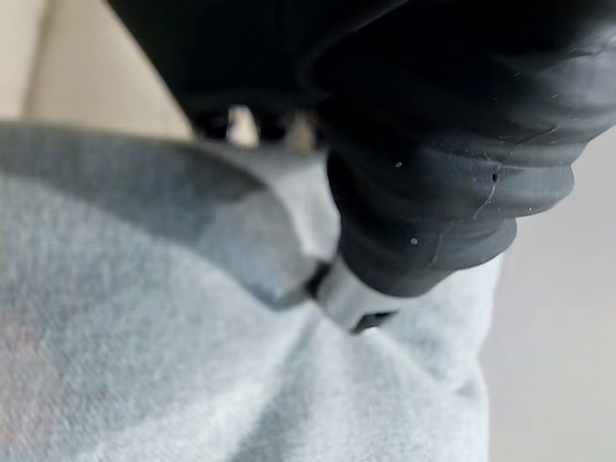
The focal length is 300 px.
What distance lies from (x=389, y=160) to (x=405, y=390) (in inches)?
3.03

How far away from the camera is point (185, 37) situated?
0.097 metres

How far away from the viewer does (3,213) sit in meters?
0.082

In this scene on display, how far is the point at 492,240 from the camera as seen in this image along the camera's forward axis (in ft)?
0.232

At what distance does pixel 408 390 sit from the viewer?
0.100 metres

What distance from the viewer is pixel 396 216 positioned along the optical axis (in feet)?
0.222

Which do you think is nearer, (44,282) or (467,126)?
(467,126)

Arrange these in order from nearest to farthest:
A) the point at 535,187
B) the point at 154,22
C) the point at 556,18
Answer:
the point at 556,18 → the point at 535,187 → the point at 154,22

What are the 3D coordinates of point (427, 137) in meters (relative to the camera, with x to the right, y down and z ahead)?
(0.022, -0.021, 0.058)

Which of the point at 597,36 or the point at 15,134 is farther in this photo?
the point at 15,134

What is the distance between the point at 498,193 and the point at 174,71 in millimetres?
109

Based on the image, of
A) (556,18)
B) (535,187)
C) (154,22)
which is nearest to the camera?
(556,18)

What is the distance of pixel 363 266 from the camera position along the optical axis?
76 millimetres

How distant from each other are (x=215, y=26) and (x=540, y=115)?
3.58 inches

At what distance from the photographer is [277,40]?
89mm

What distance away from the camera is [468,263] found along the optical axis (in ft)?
0.234

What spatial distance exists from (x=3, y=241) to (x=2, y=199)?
1.1 centimetres

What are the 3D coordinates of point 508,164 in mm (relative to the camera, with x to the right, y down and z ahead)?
(38, -17, 59)

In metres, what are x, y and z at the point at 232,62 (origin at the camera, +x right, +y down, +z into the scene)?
(-0.027, -0.061, 0.098)

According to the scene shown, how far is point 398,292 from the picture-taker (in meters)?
0.077

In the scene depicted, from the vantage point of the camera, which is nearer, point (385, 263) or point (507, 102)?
point (507, 102)

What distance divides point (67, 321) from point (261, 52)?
96 mm

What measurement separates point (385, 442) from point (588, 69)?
0.098m
